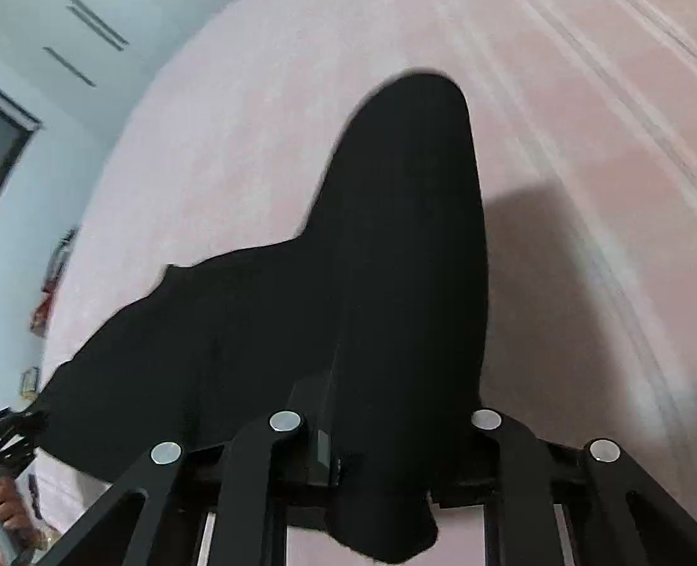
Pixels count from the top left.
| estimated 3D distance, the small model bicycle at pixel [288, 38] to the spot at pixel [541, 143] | not visible |
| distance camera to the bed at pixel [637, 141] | 158mm |
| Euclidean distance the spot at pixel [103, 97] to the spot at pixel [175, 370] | 2673mm |
